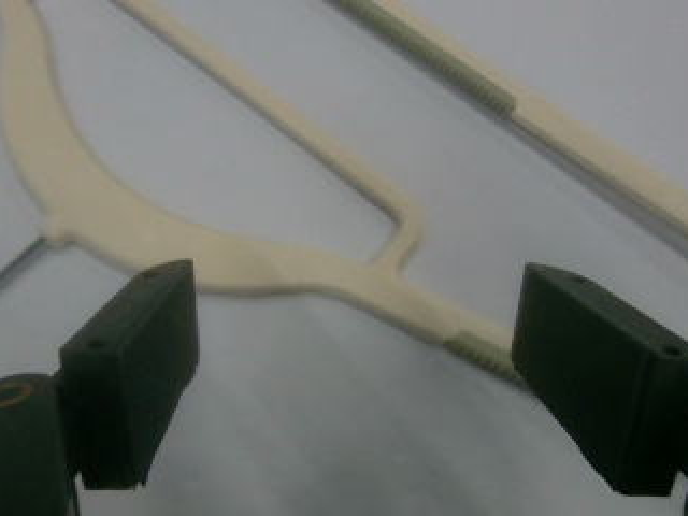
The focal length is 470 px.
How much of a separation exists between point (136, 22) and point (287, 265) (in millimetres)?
103

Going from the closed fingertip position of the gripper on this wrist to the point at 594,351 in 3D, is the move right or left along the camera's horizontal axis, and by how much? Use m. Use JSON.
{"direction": "right", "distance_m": 0.040}

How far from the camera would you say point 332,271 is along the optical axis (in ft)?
0.44

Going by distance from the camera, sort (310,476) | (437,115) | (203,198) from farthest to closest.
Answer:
(437,115) → (203,198) → (310,476)

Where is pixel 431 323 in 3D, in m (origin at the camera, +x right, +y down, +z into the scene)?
(0.024, 0.018, 0.134)

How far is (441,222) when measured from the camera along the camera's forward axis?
5.81 inches

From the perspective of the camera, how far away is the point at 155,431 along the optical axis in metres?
0.07

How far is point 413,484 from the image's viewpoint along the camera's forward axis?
12.0 cm

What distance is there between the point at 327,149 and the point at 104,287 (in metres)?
0.08

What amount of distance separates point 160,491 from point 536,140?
0.16m

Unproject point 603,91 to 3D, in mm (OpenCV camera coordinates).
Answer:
(93, -60, 174)

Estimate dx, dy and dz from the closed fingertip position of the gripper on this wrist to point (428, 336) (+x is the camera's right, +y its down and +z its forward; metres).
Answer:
(0.022, 0.016, 0.020)

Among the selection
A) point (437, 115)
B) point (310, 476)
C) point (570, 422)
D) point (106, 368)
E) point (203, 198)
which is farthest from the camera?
point (437, 115)

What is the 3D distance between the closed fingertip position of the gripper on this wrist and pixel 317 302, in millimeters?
23

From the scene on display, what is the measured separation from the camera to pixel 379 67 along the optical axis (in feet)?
0.54

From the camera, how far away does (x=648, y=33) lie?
0.19 m

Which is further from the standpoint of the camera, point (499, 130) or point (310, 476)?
point (499, 130)

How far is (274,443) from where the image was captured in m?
0.12

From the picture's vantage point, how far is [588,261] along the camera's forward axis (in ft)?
0.49

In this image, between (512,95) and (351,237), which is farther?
(512,95)

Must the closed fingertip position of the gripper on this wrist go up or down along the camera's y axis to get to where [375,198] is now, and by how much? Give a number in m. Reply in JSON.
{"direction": "up", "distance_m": 0.025}

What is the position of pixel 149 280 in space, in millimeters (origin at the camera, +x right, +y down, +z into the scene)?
(-37, 4, 86)

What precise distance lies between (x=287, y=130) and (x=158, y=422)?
10.4 centimetres

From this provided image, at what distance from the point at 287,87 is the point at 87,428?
12.6cm

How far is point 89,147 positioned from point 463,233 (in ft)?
0.39

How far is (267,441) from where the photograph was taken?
11.9cm
